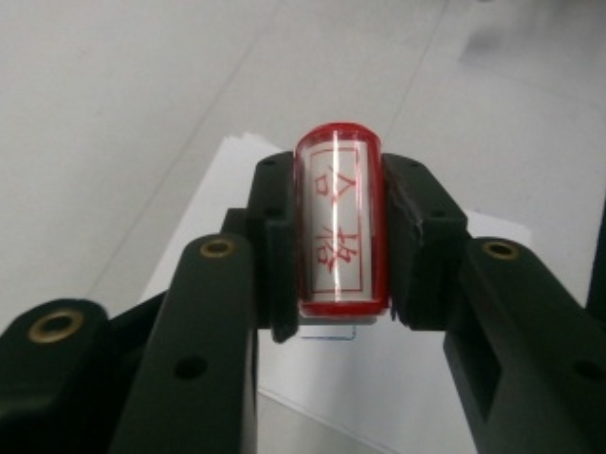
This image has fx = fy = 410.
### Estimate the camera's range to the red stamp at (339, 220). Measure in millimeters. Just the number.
100

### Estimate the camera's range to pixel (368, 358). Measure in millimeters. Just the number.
168

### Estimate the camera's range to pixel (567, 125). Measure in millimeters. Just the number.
211

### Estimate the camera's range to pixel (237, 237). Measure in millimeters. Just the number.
83

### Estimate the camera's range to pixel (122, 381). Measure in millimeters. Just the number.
66

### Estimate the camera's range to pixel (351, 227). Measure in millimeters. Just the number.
100

